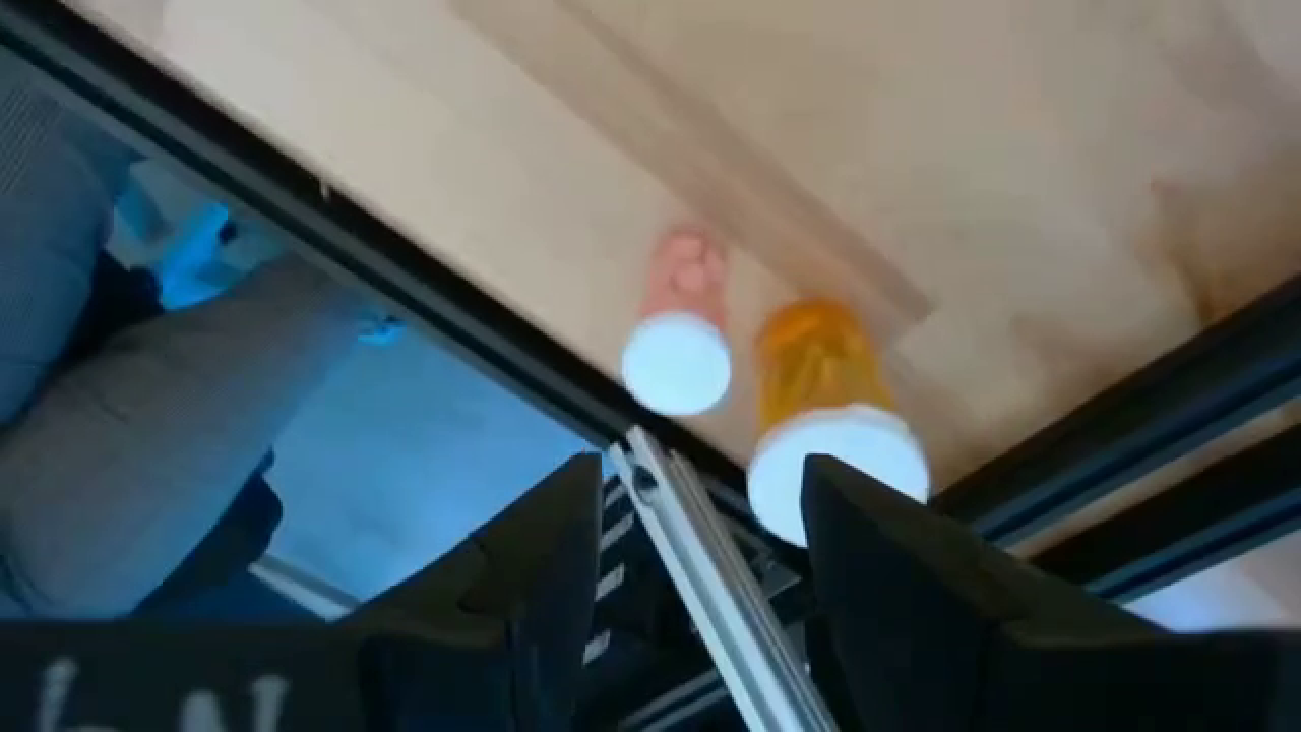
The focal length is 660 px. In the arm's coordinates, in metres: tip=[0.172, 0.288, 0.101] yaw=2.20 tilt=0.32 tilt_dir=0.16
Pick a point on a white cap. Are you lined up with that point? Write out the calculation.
White cap: at (675, 352)
Spot straight below the gripper: (741, 202)
Gap right in the picture ≈ -0.011 m
Gap up in the picture ≈ -0.012 m
Picture right, in the arm's axes = (cos(yaw), sin(yaw)) = (cos(2.20), sin(2.20)) = (-0.589, 0.808)
Picture up, in the arm's axes = (-sin(yaw), cos(yaw)) = (-0.808, -0.589)
Move = gap right * picture right + gap up * picture up = -0.011 * (-0.589, 0.808) + (-0.012) * (-0.808, -0.589) = (0.016, -0.002) m
Goal = tip + move = (0.172, 0.288) + (0.016, -0.002) = (0.188, 0.286) m
Distance to move = sqrt(0.016^2 + (-0.002)^2) = 0.016 m
Lined up (within 0.02 m)? 0.016 < 0.02, so yes
